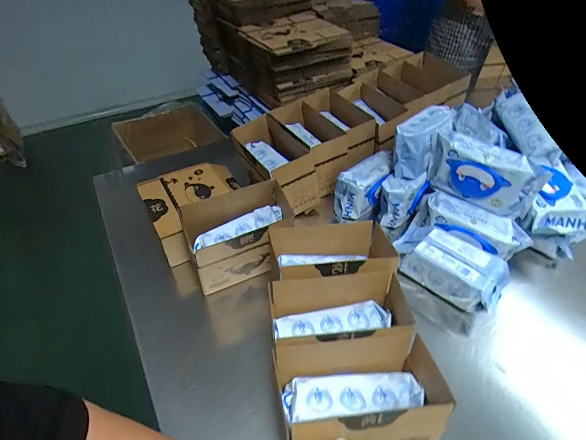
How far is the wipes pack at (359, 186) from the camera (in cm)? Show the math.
Opposite edges: (376, 152), (347, 222)
True span ≈ 18.5 cm
Span in the image = √((376 - 347)² + (222 - 152)²) = 76 px
Focal length ≈ 350 px
Depth = focal length × true span / span in the image = 350 × 18.5 / 76 = 85.2 cm
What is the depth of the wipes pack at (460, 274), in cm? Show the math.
Opposite edges: (406, 254), (497, 303)
True span ≈ 20.4 cm
Span in the image = √((497 - 406)² + (303 - 254)²) = 103 px
Depth = focal length × true span / span in the image = 350 × 20.4 / 103 = 69.3 cm
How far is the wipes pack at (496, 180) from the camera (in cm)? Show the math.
Opposite edges: (433, 138), (543, 186)
True span ≈ 25.0 cm
Span in the image = √((543 - 433)² + (186 - 138)²) = 120 px
Depth = focal length × true span / span in the image = 350 × 25.0 / 120 = 72.9 cm
